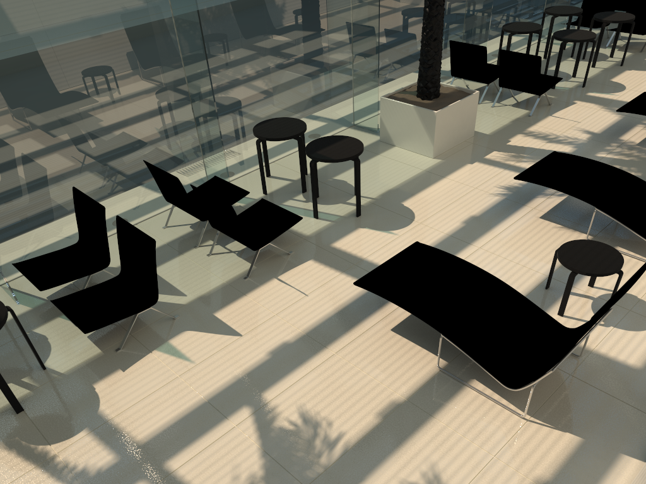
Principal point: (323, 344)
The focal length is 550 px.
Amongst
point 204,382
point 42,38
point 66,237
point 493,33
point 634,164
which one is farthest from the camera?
point 493,33

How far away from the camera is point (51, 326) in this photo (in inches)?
215

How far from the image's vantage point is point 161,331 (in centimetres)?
531

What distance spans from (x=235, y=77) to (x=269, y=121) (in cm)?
65

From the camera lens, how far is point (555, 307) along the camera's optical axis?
5236 mm

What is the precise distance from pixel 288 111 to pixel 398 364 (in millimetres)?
4693

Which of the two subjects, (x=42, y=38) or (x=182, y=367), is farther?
(x=42, y=38)

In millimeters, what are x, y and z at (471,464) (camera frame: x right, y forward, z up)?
(1081, 4003, -874)

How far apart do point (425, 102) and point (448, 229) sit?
8.19 ft

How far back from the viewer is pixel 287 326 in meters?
5.26

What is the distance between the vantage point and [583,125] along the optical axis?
327 inches

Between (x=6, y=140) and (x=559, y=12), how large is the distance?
9.86m

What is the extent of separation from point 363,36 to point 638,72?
18.1ft

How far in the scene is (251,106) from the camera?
728cm

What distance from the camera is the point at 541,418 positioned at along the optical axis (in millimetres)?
4280

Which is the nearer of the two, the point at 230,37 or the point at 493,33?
the point at 230,37

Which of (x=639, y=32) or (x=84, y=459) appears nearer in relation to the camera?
(x=84, y=459)

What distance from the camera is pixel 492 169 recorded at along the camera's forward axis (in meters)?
7.42

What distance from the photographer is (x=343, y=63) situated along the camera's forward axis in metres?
8.06

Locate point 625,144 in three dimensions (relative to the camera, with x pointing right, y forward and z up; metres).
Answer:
(4.27, 7.76, 2.83)

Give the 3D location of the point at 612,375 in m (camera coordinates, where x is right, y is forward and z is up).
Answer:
(2.40, 4.56, -0.26)

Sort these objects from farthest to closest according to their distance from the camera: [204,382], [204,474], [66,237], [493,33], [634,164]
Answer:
[493,33] → [634,164] → [66,237] → [204,382] → [204,474]

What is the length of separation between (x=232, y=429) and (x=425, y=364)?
68.3 inches
